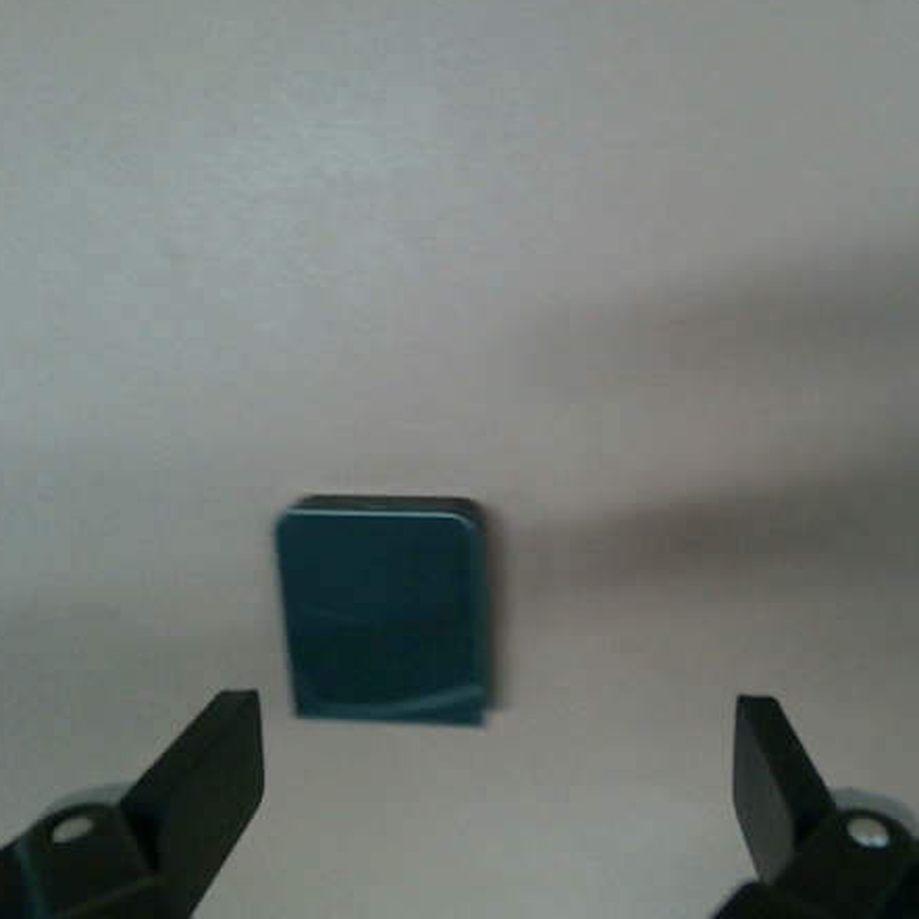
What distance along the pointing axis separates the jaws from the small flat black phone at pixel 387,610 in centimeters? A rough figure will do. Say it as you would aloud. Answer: eleven centimetres
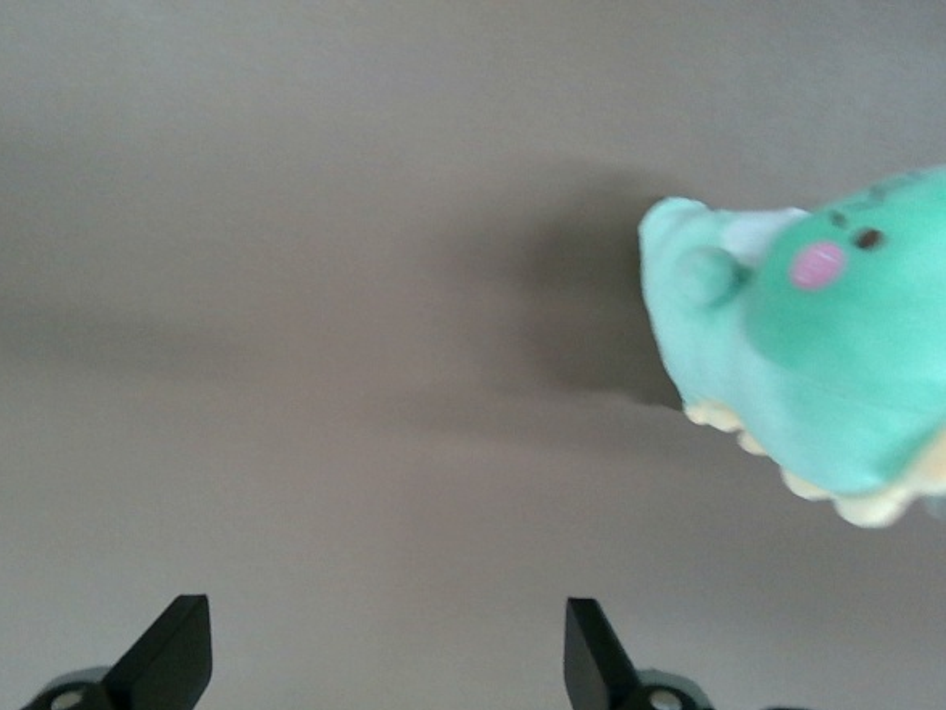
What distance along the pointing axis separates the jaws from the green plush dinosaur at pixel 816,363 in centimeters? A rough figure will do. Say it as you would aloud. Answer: six centimetres
